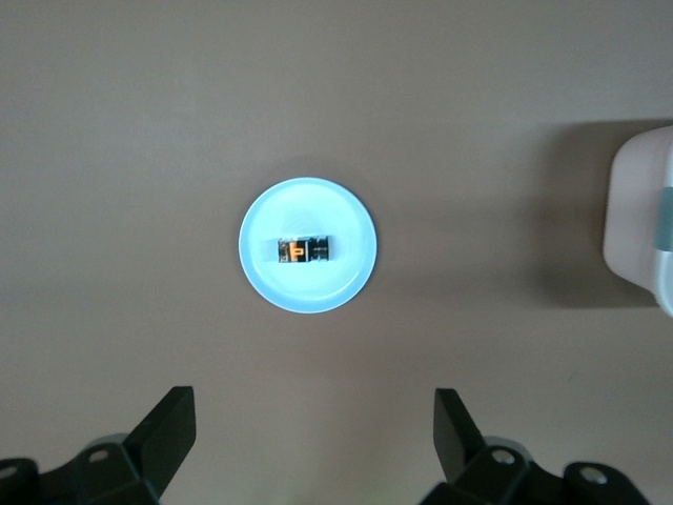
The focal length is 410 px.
distance camera the point at (x=304, y=196)
Use cm.
Answer: ~55.0 cm
Report the depth value at the point at (x=596, y=218). Use cm.
Answer: ~56.0 cm
In the actual world, the point at (x=527, y=364) is how far from the point at (x=198, y=29), in cm?
Answer: ~64.9 cm
I want to know how far the point at (x=481, y=196) is from the camera. Use cm.
Answer: ~55.5 cm
Which is closer to the camera if you compare the point at (x=198, y=29) and the point at (x=495, y=421)?
Answer: The point at (x=198, y=29)
